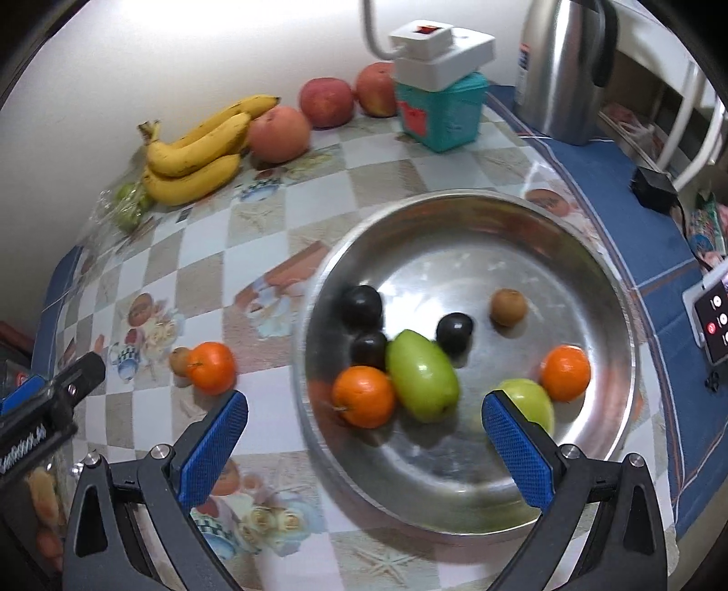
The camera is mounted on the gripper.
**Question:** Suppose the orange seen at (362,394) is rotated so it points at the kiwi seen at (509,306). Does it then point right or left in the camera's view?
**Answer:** right

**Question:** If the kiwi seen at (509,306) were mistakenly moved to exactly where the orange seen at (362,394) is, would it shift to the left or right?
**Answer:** left

